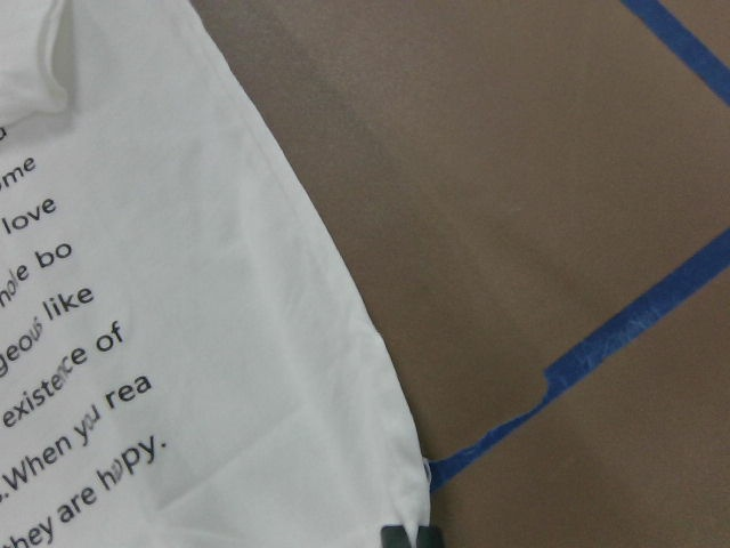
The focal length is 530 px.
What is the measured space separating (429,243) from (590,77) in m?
0.09

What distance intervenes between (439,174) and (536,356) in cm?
7.7

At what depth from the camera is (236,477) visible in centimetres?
19.2

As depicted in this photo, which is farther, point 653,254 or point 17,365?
point 17,365

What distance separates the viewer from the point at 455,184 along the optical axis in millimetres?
202

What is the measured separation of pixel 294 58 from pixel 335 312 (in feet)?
0.36

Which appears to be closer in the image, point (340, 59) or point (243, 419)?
point (243, 419)

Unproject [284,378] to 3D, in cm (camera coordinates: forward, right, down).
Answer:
(19.5, -3.0, 3.9)

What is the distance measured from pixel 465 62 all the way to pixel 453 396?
0.427ft

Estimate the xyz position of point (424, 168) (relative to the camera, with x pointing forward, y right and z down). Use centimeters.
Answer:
(20.5, 2.3, -4.0)

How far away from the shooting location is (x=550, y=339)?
0.611 feet

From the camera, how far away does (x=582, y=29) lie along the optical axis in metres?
0.20

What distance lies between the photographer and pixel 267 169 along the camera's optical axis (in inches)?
8.41

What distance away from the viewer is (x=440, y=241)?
19.9 cm

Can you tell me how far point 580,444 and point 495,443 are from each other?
0.03 meters

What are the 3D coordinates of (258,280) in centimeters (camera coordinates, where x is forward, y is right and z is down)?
(20.4, -4.2, 0.3)

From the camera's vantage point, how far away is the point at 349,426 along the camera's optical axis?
7.27 inches

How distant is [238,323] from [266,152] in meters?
0.07

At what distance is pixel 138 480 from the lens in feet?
0.64

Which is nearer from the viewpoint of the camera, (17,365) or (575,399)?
(575,399)

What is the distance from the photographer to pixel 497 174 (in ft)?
0.66
